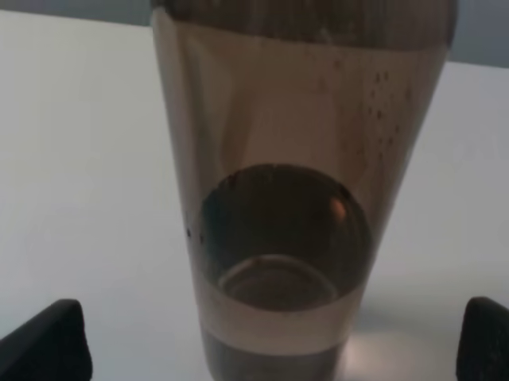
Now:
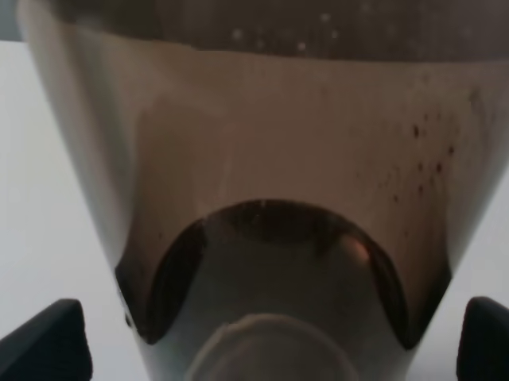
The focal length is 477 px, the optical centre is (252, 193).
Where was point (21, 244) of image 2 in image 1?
[76, 195]
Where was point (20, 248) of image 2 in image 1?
[75, 199]
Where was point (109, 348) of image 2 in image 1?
[150, 276]
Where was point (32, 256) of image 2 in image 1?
[85, 205]
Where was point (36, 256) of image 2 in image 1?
[89, 205]
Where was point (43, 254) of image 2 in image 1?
[94, 204]
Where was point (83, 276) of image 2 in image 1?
[127, 222]
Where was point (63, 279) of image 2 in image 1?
[111, 224]
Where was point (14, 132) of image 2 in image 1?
[63, 103]
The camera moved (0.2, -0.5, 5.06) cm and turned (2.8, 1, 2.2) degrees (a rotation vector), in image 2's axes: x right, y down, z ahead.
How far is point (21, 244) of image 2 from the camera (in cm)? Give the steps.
Same point in image 1: (76, 195)
Lens distortion: small
With the camera's turn undone = (76, 195) rotated by (-2.8, -1, -2.2) degrees = (67, 225)
Disparity in x = 67 - 21 = 46 px
Pixels from centre = 67 - 252 = -185 px
Depth = (focal length * move right - pixels from centre * move ahead) / disparity = (477 * 0.2 - (-185) * 5.06) / 46 = (95.4 - (-936.1)) / 46 = 1031.5 / 46 = 22.4 cm
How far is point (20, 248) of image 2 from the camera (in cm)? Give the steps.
Same point in image 1: (75, 199)
Lens distortion: small
With the camera's turn undone = (75, 199) rotated by (-2.8, -1, -2.2) degrees = (66, 229)
Disparity in x = 66 - 20 = 46 px
Pixels from centre = 66 - 252 = -186 px
Depth = (focal length * move right - pixels from centre * move ahead) / disparity = (477 * 0.2 - (-186) * 5.06) / 46 = (95.4 - (-941.16)) / 46 = 1036.56 / 46 = 22.5 cm
